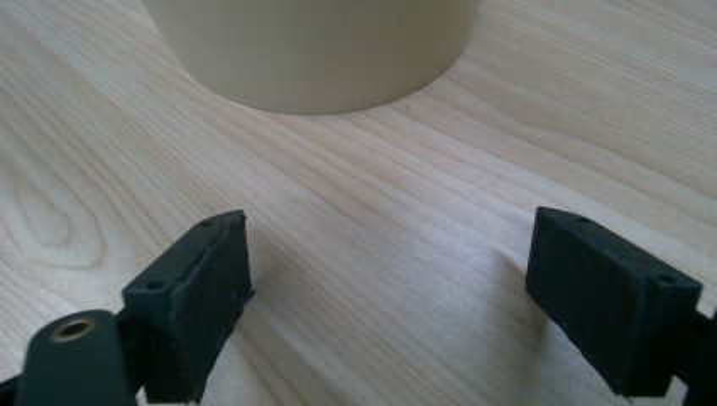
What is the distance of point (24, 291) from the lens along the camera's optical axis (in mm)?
101

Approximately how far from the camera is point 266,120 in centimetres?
13.1

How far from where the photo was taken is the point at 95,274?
10.3 cm

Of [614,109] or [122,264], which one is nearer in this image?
[122,264]

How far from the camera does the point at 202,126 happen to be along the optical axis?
130 mm

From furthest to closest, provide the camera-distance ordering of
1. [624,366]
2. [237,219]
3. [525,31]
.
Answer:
[525,31] → [237,219] → [624,366]

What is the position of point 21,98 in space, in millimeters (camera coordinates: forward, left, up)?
(136, 126, 39)

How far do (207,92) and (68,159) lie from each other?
0.168 feet

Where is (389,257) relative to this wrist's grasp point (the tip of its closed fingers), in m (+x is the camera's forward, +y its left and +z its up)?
(-0.006, 0.000, -0.009)

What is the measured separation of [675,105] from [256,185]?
0.15 metres

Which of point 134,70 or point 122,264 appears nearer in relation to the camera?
point 122,264

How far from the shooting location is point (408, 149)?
0.12 meters

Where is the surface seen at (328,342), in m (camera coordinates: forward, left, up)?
(0.095, 0.007, -0.036)

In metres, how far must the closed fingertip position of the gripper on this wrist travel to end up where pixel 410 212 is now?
0.008

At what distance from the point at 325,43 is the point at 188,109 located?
0.06m

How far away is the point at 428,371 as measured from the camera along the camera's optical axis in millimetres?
91

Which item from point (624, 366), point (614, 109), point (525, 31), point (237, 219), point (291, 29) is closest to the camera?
point (624, 366)

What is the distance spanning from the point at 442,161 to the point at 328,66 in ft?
0.16

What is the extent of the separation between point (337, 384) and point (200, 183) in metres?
0.07

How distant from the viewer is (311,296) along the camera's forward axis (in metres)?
0.10

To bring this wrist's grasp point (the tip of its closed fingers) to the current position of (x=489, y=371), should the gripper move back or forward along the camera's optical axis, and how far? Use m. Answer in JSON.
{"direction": "back", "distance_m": 0.021}

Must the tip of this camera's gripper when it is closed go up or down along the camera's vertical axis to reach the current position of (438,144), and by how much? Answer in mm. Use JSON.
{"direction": "up", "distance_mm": 26}

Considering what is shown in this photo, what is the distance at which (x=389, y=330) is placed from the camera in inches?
3.78

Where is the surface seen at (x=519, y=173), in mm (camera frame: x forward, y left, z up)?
(120, -53, 10)

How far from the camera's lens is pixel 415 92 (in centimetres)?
13.7

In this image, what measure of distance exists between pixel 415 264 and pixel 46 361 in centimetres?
8.1

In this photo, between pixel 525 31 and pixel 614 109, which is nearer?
pixel 614 109
